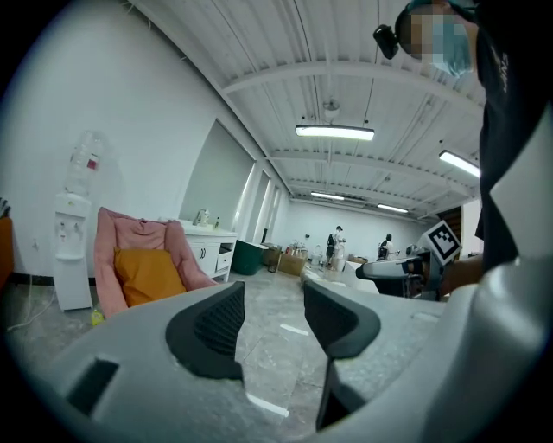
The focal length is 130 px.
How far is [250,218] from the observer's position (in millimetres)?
3363

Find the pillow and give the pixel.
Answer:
(148, 275)

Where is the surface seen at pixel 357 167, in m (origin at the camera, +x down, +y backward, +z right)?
(-1.277, -2.858, 2.022)

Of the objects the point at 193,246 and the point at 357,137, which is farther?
the point at 357,137

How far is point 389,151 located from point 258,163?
294.6 cm

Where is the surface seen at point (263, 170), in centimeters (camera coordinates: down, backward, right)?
(-133.6, -354.8, -38.7)

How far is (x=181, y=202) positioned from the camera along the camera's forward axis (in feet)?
4.883

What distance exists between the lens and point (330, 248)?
15.776 feet

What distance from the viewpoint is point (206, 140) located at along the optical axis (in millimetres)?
1732

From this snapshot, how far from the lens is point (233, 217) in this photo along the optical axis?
2.802m

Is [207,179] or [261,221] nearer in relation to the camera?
[207,179]

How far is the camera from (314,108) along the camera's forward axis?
5.352ft

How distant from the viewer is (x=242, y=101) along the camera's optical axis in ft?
5.668

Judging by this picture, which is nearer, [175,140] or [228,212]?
[175,140]

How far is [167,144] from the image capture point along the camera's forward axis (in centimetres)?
111.0

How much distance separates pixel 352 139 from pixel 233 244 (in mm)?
2846

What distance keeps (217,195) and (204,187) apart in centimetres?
33.0

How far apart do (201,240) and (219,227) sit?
3.626 feet
